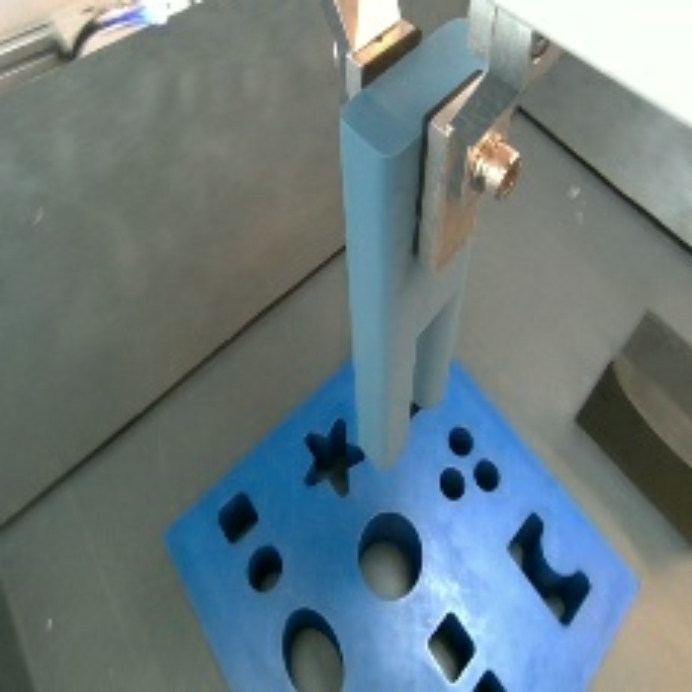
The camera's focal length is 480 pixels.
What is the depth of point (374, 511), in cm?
33.2
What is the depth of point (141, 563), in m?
0.35
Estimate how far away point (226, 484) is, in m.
0.34
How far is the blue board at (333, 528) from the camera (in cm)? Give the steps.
True size ≈ 29.2 cm
Edges: (171, 528), (593, 528)
Apparent size = 593 - 171 = 422 px
Distance from the camera = focal length × true size / apparent size = 480 × 29.2 / 422 = 33.2 cm
